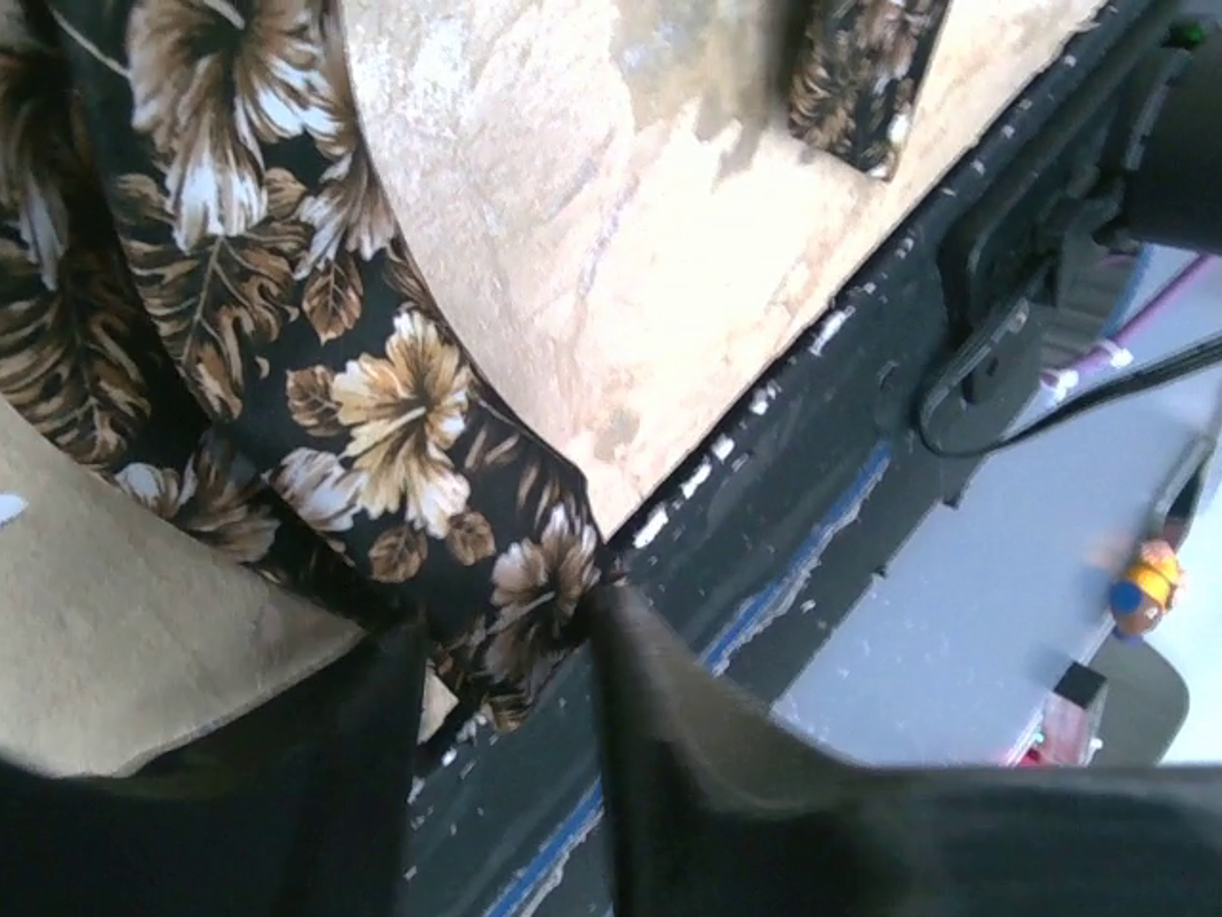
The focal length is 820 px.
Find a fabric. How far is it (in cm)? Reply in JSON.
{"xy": [102, 148], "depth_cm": 7.8}
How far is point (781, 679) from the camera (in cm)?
26.2
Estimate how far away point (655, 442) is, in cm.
18.1
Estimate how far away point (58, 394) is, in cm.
9.1
